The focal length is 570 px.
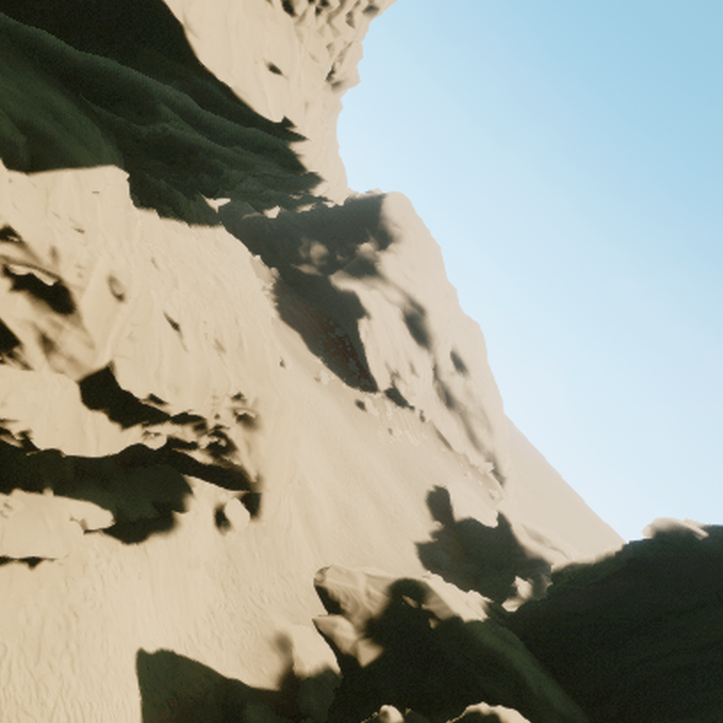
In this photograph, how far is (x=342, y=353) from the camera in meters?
62.8

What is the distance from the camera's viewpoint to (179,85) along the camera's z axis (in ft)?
44.0

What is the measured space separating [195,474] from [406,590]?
28.2ft

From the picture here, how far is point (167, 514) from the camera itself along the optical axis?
2286 cm

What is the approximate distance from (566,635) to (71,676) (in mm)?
15810

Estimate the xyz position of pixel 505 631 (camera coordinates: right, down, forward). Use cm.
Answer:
(456, 868, 2042)

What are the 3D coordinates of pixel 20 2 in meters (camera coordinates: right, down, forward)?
(-6.41, -6.74, 9.32)

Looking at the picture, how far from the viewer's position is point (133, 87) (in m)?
19.4

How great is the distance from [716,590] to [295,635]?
49.6 feet

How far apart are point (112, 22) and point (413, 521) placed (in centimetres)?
4286

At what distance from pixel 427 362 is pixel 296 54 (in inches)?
2152

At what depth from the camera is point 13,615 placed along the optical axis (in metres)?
14.5

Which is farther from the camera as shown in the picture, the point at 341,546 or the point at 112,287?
the point at 341,546

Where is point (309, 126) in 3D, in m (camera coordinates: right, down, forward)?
(-1.62, -7.15, 16.37)

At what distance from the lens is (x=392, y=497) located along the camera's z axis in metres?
48.0

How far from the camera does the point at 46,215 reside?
13.3 metres

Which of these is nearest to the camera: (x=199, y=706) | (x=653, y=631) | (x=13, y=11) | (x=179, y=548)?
(x=13, y=11)

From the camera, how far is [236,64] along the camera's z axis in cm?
1221

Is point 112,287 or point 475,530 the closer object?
point 112,287

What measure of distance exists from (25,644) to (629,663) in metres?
17.5

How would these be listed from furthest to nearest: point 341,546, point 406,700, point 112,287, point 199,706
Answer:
point 341,546, point 199,706, point 406,700, point 112,287

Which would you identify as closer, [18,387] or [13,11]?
[13,11]

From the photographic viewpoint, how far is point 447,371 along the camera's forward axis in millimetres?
73390
